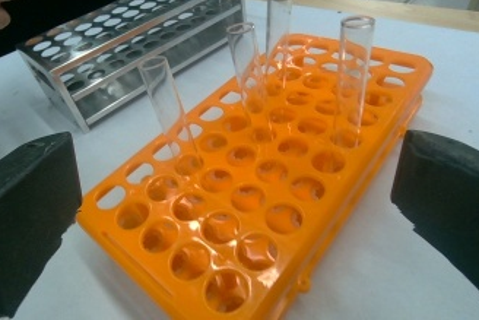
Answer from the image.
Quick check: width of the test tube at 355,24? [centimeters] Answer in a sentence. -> The physical width of the test tube at 355,24 comes out to 1.4 cm.
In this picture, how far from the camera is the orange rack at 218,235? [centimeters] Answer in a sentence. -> In this image, the depth of the orange rack at 218,235 is roughly 16.0 cm.
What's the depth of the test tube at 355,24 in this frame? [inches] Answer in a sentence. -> Seen from the camera, the test tube at 355,24 lies at a depth of 5.9 in.
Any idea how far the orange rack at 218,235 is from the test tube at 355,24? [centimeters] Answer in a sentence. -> The Euclidean distance from the orange rack at 218,235 to the test tube at 355,24 measures 12.2 cm.
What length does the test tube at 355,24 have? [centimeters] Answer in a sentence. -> The estimated length of the test tube at 355,24 is 7.2 cm.
